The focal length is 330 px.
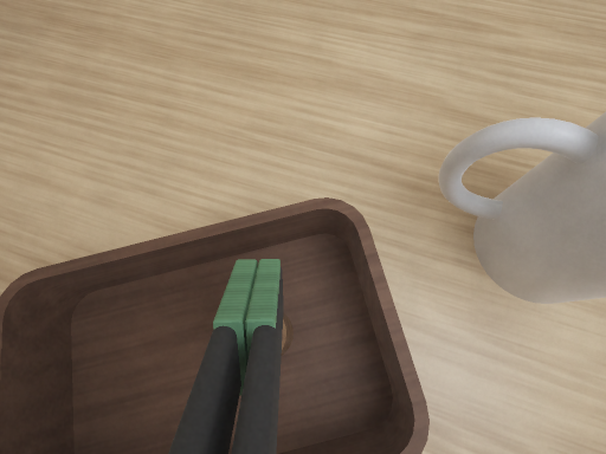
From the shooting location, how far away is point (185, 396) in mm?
168

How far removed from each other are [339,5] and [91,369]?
0.29 meters

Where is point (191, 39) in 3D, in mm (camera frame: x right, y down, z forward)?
(-83, -139, 244)

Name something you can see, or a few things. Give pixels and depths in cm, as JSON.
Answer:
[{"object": "tray", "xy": [150, 330], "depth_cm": 17.9}, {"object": "mug", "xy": [540, 212], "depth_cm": 13.0}]

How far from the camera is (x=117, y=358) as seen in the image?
0.577ft

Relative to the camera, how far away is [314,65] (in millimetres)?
230

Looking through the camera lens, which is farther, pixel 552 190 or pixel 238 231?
pixel 238 231

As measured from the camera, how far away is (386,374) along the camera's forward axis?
0.545 ft

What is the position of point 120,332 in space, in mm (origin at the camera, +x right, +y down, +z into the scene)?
(-100, 58, 180)

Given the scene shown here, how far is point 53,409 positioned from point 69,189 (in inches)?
5.03

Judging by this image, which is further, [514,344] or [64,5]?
[64,5]

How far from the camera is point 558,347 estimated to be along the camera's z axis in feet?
0.55

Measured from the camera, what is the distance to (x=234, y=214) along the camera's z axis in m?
0.20

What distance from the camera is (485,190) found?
0.640 feet

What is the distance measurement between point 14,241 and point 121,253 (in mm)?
109

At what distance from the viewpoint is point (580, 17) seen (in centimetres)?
22.9

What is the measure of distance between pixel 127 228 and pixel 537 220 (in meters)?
0.21
